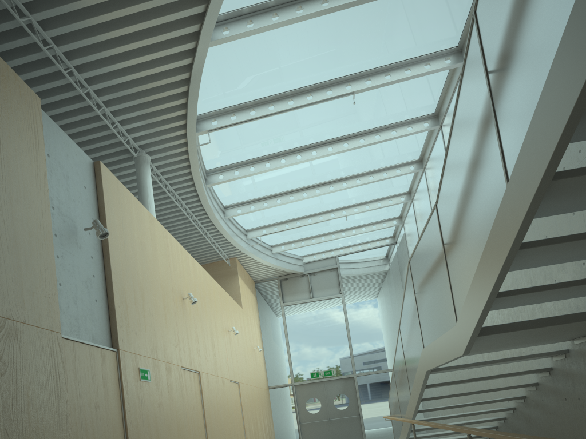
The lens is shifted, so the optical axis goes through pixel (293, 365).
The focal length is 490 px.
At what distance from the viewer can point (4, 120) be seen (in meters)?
3.61

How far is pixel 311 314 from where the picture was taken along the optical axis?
1572cm

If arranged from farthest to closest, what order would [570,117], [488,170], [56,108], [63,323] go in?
[56,108] > [63,323] > [488,170] > [570,117]

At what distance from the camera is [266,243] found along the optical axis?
13.9 meters

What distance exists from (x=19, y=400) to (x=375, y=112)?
7.60 metres

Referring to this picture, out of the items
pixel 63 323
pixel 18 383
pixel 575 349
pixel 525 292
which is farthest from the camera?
pixel 575 349

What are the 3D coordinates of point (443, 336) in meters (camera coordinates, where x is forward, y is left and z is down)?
(4.27, -1.32, -0.25)

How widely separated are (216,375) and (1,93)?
5832 millimetres

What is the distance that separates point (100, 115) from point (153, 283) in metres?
2.08

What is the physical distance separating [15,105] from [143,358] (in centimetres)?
270

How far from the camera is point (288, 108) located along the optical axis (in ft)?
24.2

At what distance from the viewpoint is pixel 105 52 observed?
5.22m

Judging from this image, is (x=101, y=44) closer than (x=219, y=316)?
Yes

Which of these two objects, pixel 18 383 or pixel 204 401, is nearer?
pixel 18 383

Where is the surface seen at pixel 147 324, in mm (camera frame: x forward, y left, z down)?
(5883, 1762, -483)

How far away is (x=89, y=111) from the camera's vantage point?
6.10 m

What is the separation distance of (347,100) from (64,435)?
22.5 feet

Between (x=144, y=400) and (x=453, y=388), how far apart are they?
7.45 meters

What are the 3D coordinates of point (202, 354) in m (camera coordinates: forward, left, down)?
(8.19, 1.53, -0.17)

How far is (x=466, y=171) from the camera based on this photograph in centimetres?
308

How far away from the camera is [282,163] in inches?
359

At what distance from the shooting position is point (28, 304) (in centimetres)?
358

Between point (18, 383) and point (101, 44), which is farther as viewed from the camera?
point (101, 44)
